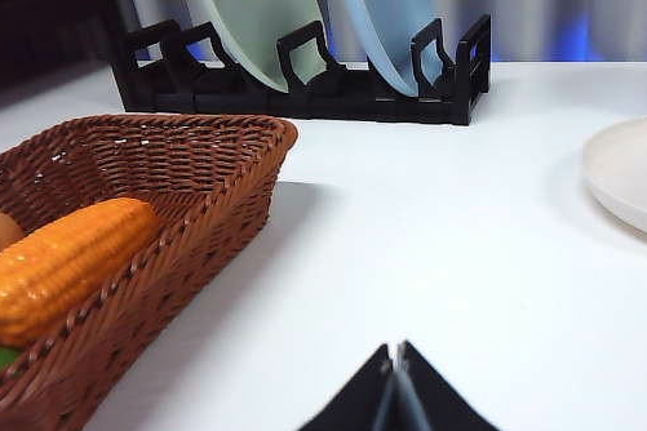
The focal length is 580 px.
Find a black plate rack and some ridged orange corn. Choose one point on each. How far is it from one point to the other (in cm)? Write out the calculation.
Black plate rack: at (174, 83), depth ≈ 66.1 cm
Ridged orange corn: at (48, 272), depth ≈ 27.8 cm
Gap in the image plane ≈ 21.5 cm
Depth gap = 66.1 - 27.8 = 38.3 cm
Distance = √(gap in the image plane² + depth gap²) = √(21.5² + 38.3²) = 43.9 cm
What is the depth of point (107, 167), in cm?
45.4
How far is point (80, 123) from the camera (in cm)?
44.9
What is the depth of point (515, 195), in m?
0.438
